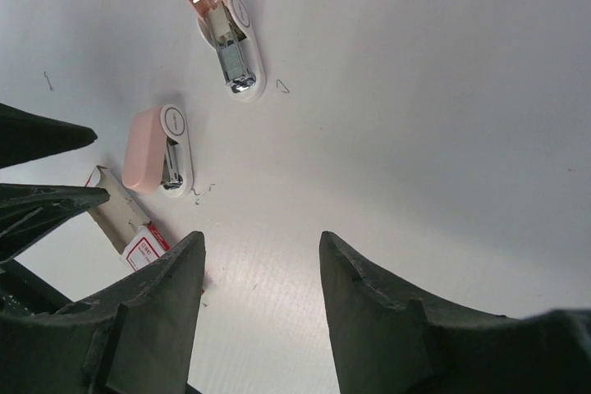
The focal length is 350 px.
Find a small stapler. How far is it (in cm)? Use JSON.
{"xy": [225, 24], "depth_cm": 22.4}
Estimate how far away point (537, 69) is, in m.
0.168
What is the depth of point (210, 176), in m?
0.257
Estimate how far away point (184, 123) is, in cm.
26.2
